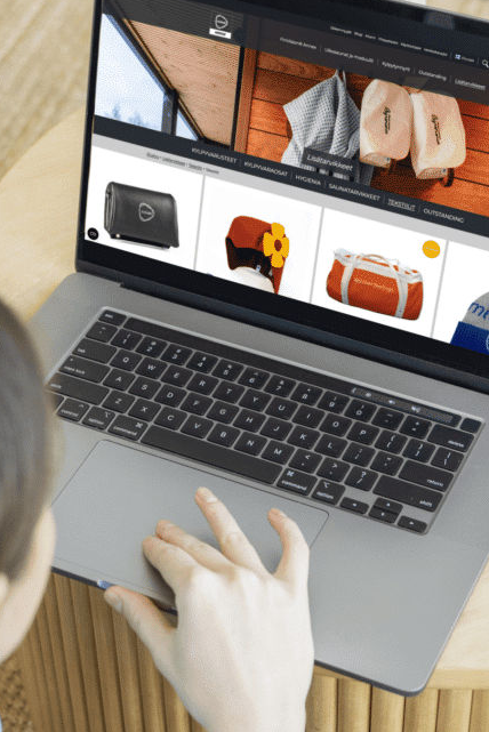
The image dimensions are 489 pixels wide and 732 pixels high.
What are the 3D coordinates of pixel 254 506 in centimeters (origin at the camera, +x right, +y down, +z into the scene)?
(1, 12, 95)

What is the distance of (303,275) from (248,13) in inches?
9.2

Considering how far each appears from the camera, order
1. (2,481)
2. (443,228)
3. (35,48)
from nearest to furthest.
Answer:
(2,481), (443,228), (35,48)

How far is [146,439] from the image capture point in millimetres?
1006

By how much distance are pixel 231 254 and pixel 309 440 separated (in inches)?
8.0

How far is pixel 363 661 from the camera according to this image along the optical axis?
2.76 ft

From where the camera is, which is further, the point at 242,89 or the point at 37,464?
the point at 242,89

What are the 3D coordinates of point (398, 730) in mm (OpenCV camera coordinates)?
(131, 311, 989)

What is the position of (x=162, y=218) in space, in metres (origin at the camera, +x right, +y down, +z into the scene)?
(-0.08, -0.14, 1.11)

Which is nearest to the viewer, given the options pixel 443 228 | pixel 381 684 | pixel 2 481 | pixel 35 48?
pixel 2 481

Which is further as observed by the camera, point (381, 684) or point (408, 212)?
point (408, 212)

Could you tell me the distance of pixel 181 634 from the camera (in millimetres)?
831

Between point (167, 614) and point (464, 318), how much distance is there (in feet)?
1.21

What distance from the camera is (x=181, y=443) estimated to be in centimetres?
100

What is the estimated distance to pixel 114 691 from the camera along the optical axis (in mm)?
1126

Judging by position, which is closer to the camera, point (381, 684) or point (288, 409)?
point (381, 684)

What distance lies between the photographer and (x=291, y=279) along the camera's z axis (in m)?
1.08

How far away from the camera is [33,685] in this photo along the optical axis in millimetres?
1374

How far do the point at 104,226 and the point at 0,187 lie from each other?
0.78ft

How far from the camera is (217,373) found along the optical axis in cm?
106

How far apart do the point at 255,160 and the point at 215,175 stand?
4cm

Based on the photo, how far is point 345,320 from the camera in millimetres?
1072

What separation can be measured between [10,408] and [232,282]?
1.73 feet
